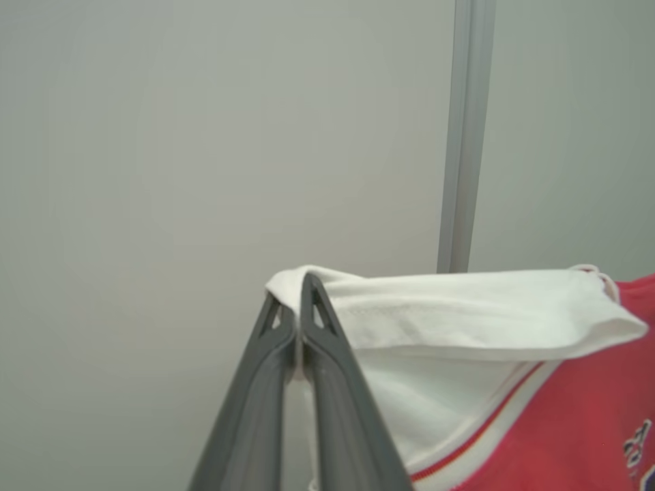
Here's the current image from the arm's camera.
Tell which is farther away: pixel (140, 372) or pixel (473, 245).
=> pixel (473, 245)
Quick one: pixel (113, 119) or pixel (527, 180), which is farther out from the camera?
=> pixel (527, 180)
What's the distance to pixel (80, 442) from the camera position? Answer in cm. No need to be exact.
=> approximately 39 centimeters
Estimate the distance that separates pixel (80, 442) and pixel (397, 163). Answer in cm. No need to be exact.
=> approximately 56 centimeters
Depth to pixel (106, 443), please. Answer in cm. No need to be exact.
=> approximately 40 centimeters
